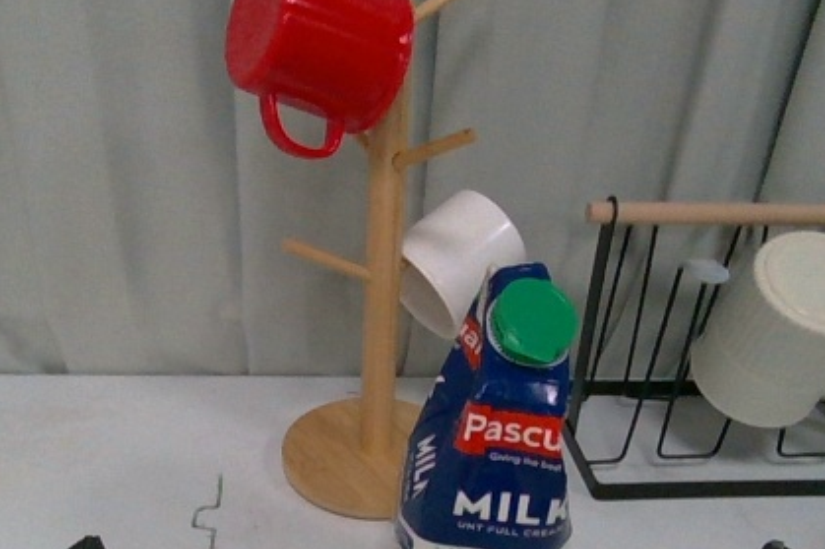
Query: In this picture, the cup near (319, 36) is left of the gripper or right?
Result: Left.
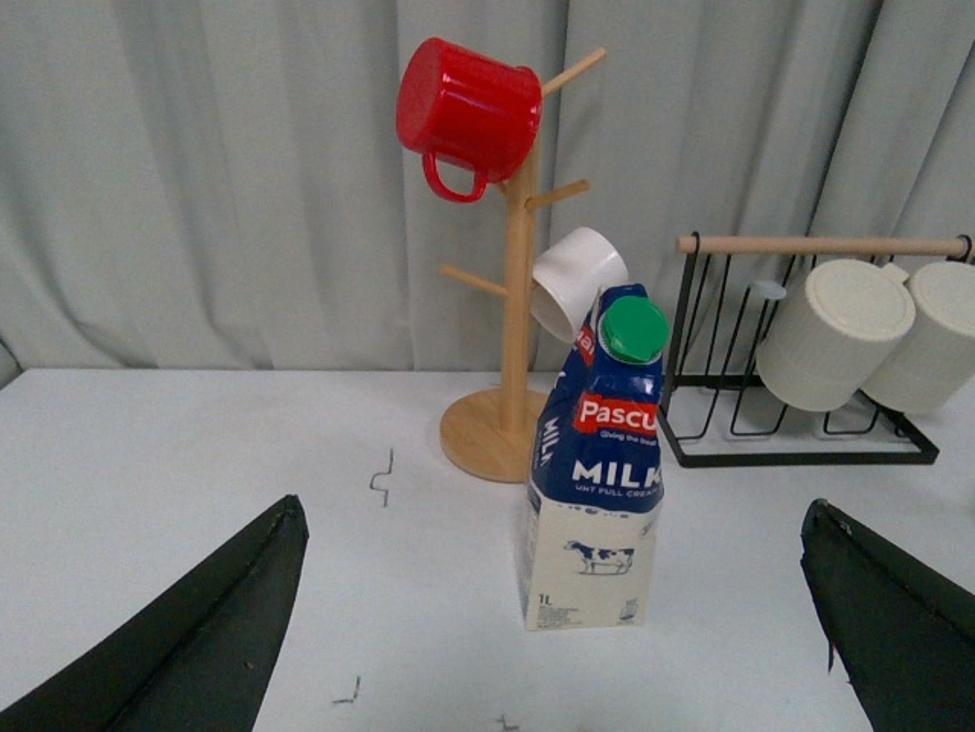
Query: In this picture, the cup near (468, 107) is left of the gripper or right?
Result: Left.
